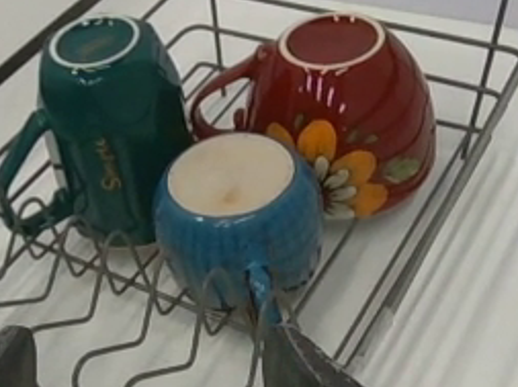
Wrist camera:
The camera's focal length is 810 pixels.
If you rotated this photo by 180 degrees, would the dark-blue cup located at <238, 205> be the lower of the two, compared with the teal mug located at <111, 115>? No.
If the teal mug tows the dark-blue cup located at <238, 205> behind it, which way is the pair heading in the image, right or left? Left.
Rotate this picture by 180°. Which side is the dark-blue cup located at <238, 205> on relative to the red patterned cup located at <338, 89>, right or left? Right.
If the teal mug were pushed toward the right edge of the photo, would it get horizontally farther from the red patterned cup located at <338, 89>? No.
Sweeping a ruler's edge top-to-bottom across the picture, which object does it meet first, the teal mug or the dark-blue cup located at <238, 205>? The teal mug.
